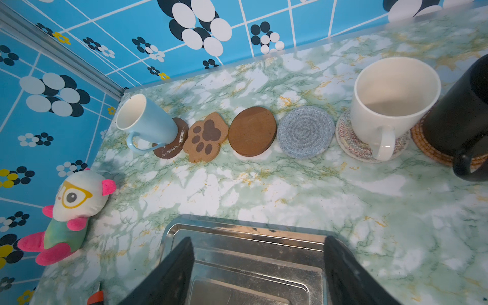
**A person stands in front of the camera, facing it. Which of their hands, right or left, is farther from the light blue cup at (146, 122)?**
Left.

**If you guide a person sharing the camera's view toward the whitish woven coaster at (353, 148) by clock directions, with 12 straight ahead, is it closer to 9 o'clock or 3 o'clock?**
3 o'clock.

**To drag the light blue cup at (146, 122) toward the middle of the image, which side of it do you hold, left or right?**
Right.

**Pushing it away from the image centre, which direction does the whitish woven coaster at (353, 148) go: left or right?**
Right.

